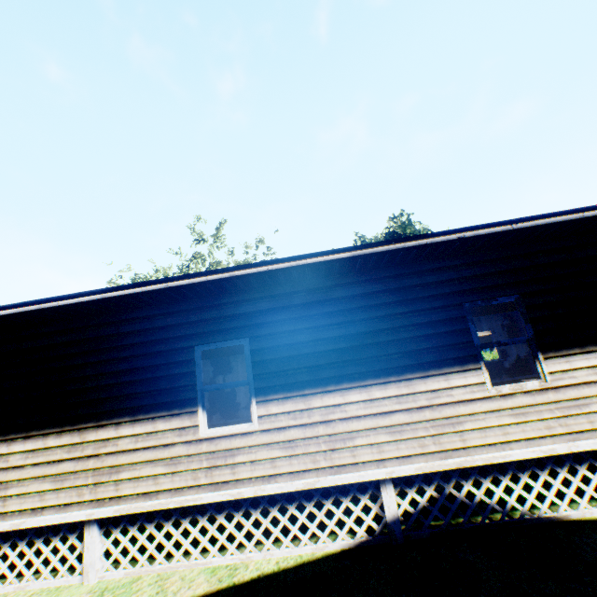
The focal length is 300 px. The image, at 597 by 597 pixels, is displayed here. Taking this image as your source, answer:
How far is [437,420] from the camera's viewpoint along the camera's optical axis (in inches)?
197

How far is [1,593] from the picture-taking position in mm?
4949

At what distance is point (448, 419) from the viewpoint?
5.00 meters

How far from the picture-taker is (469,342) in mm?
5266

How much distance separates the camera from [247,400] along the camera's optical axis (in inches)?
589

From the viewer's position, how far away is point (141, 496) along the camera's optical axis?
509 cm

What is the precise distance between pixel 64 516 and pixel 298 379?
4516 mm

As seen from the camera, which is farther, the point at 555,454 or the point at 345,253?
the point at 555,454

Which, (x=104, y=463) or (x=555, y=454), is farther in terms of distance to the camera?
(x=104, y=463)

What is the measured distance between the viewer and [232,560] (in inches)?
190

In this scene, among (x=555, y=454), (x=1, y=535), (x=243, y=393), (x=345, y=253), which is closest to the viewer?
(x=345, y=253)

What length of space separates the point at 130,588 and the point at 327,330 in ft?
16.5

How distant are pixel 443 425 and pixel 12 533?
25.1 ft

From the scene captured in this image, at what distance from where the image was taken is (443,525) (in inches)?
186

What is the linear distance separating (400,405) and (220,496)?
335 cm

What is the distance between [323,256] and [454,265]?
9.10 ft

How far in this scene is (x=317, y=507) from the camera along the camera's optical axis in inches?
248

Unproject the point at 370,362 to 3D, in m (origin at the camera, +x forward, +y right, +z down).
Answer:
(5.32, 1.29, 1.14)

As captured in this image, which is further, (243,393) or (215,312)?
(243,393)

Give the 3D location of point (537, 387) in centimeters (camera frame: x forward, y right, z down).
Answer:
(501, 402, 150)

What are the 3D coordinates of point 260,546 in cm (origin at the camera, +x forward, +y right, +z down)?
(518, -66, 429)

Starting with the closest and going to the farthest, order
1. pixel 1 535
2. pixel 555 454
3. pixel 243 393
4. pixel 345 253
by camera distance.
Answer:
pixel 345 253 < pixel 555 454 < pixel 1 535 < pixel 243 393

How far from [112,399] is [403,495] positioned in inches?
241
